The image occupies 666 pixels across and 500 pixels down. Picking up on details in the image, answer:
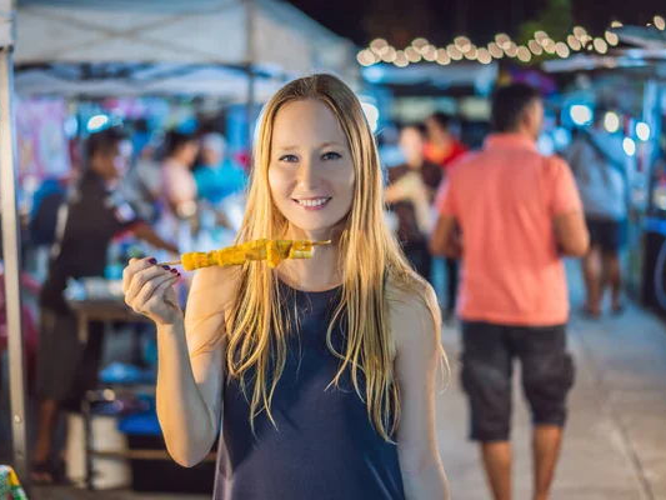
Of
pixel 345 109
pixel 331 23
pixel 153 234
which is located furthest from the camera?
pixel 331 23

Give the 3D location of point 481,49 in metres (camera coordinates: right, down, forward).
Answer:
(4.07, -5.49, 26.73)

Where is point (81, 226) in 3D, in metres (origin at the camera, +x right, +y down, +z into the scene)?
(-1.68, -0.15, 6.48)

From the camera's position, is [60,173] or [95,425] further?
[60,173]

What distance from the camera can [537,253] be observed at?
4.98 metres

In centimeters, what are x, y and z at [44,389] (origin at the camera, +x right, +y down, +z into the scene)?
(-194, 93, 651)

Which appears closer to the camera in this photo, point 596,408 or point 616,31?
point 616,31

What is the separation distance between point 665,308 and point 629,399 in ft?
10.0

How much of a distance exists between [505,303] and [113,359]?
5499 mm

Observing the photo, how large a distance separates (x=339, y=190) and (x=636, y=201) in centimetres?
1164

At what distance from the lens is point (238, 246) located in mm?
2185

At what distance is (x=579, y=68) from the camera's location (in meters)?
6.68

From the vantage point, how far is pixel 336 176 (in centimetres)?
225

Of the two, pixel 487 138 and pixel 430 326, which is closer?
pixel 430 326

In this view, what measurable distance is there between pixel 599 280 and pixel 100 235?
7.11 m

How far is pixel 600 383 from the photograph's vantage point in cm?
860

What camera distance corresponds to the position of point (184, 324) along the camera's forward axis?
228 cm

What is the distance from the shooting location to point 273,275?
235cm

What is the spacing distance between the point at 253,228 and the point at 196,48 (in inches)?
179

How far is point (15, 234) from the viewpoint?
3466 mm

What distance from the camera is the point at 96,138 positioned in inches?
261

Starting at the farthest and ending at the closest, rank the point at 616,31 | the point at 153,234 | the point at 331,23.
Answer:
the point at 331,23 > the point at 153,234 > the point at 616,31

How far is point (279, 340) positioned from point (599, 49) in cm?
470
